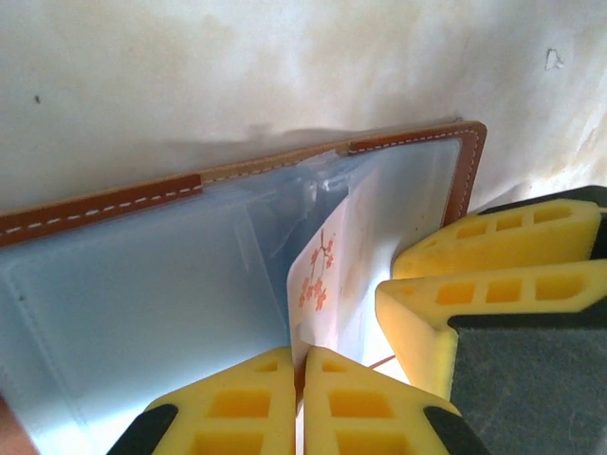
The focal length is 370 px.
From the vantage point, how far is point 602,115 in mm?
187

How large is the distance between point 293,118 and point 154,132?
1.29 inches

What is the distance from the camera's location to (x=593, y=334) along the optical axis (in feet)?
0.23

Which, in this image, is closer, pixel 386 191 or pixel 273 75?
pixel 273 75

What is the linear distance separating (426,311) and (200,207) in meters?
0.06

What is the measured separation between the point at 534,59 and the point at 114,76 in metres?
0.14

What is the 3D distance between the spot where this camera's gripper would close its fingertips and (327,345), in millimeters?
17

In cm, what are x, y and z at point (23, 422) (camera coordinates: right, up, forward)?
(-5.6, -3.9, 7.5)

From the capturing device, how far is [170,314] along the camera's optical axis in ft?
0.28

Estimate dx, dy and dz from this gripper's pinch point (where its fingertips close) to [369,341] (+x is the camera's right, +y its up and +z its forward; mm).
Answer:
(28, -10, 56)

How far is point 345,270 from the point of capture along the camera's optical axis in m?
0.11

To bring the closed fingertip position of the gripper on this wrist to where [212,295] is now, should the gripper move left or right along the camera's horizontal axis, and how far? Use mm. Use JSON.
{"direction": "left", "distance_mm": 21}

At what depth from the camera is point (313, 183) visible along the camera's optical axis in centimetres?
9.2

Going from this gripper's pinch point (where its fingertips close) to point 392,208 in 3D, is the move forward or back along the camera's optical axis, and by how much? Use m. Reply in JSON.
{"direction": "forward", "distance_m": 0.027}

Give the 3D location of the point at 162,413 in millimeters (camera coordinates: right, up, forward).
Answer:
(-22, -30, 61)

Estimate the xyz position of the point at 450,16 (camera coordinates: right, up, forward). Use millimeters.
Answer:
(43, 60, 103)

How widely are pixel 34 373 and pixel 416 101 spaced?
116 mm

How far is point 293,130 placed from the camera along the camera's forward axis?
0.301 ft

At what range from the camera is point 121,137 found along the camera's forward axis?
2.81 inches

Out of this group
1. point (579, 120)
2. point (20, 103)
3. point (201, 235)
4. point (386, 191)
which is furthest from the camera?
point (579, 120)

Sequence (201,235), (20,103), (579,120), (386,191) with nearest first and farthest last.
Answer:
(20,103)
(201,235)
(386,191)
(579,120)

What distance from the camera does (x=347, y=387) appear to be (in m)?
0.07

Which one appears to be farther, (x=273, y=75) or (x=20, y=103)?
(x=273, y=75)

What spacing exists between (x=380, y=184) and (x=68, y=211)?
81mm

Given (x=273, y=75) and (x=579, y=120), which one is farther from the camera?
(x=579, y=120)

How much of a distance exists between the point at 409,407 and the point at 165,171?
0.07m

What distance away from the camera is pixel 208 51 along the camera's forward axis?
0.239ft
